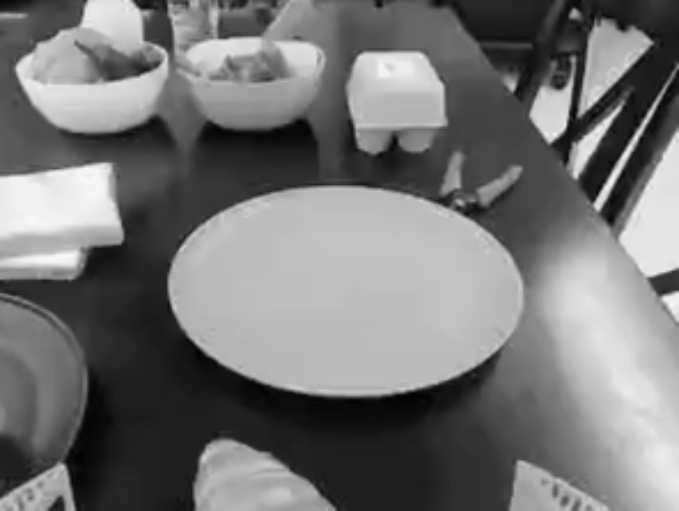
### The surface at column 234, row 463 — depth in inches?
10.0 inches

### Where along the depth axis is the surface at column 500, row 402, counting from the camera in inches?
13.6 inches

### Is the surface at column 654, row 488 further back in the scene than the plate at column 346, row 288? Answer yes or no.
no

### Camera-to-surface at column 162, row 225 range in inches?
20.0 inches

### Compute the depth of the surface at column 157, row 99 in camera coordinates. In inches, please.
26.4 inches

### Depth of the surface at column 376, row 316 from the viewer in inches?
15.9 inches

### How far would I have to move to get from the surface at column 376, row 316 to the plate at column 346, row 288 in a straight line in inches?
1.5 inches

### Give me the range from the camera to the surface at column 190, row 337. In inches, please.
14.0 inches

